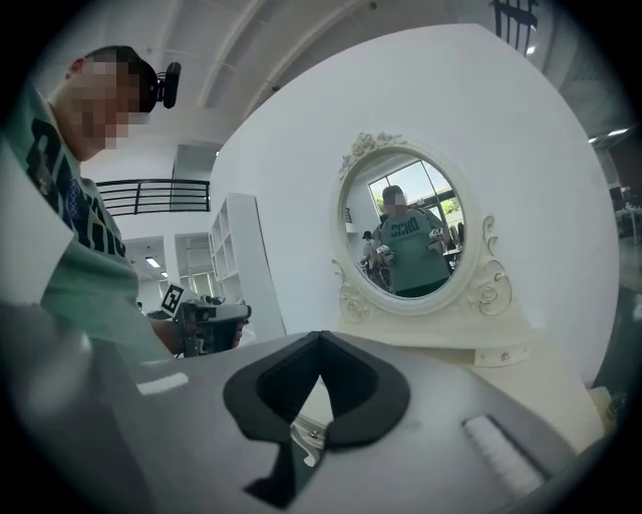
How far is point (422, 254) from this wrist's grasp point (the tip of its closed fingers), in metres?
0.517

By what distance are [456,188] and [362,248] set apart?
1.327ft

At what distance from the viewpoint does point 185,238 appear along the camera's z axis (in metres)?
2.511

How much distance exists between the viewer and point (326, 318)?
816 millimetres

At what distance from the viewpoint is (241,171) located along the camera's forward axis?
4.783 ft

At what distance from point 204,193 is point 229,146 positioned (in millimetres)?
1777

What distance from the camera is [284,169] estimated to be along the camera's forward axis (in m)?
0.911

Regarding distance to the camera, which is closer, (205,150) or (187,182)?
(187,182)

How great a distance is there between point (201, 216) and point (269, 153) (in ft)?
8.751

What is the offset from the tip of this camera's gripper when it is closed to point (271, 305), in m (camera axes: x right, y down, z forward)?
(-0.385, 0.337, 1.023)

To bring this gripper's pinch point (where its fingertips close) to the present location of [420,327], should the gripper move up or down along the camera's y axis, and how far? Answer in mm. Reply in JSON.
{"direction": "down", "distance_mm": 204}

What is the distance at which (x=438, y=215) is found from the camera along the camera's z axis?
0.421 metres

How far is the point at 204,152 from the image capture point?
3190mm

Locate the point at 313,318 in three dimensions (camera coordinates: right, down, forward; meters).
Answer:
(-0.048, 0.387, 0.896)

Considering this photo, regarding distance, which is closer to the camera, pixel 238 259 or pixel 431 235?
pixel 431 235

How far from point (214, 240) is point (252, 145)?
1080 mm

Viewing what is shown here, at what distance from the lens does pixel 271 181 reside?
40.62 inches

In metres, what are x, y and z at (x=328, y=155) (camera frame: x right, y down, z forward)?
(0.035, -0.489, 0.654)

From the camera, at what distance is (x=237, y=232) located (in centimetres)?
106.7

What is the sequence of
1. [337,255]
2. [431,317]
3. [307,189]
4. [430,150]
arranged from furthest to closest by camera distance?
1. [307,189]
2. [337,255]
3. [431,317]
4. [430,150]

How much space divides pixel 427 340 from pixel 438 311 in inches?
4.18

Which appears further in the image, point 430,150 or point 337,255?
point 337,255

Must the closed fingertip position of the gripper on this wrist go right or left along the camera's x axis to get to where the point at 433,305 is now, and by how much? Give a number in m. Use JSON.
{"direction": "right", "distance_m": 0.380}

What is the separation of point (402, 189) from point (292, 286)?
842 millimetres

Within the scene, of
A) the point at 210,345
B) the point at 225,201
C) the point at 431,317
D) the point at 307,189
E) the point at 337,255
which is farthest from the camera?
the point at 225,201

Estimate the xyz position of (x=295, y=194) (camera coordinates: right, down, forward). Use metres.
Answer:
(-0.154, -0.370, 0.861)

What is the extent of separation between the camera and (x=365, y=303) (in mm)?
603
